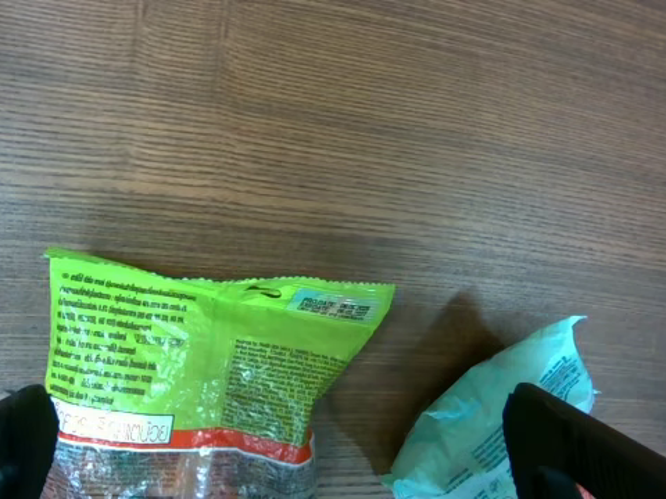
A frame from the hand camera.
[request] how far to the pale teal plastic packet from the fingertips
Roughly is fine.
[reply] 0.16 metres
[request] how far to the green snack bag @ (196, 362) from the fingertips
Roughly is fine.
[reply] 0.09 metres
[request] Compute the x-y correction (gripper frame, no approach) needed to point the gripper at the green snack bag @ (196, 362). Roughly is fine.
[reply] left 0.03 metres; down 0.05 metres
